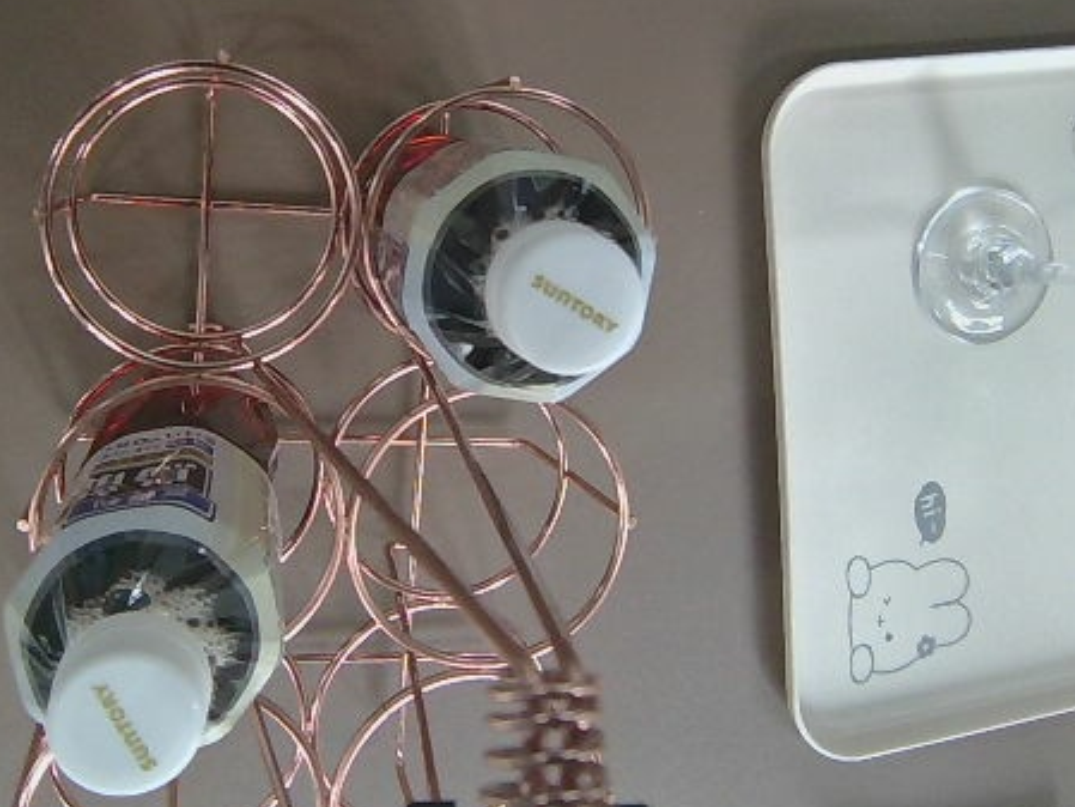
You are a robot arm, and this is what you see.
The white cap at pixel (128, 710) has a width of 3.0 cm.
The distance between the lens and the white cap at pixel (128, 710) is 21.3 cm.
